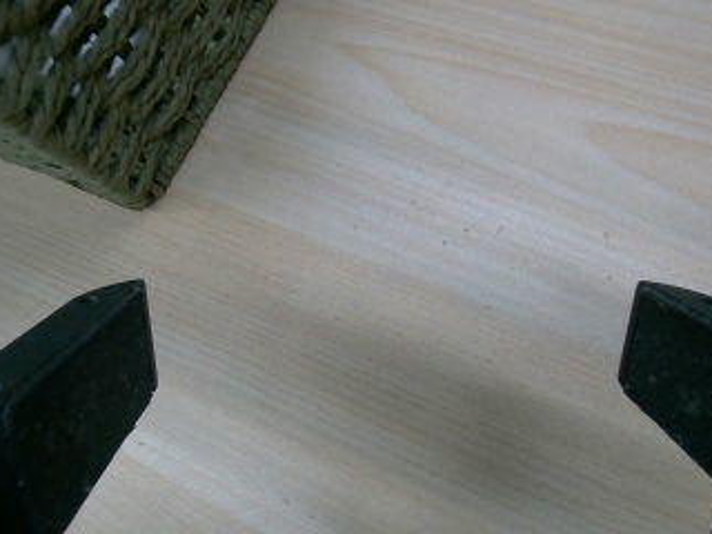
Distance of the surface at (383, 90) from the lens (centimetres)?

Around 16 cm.

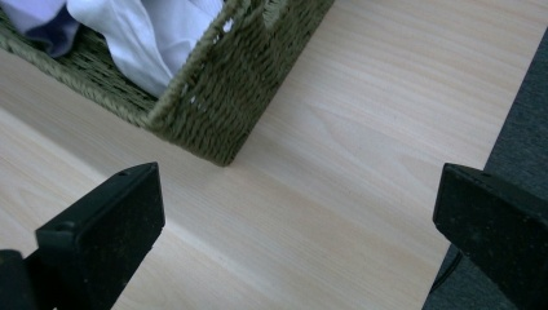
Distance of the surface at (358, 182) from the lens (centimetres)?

Around 22 cm.

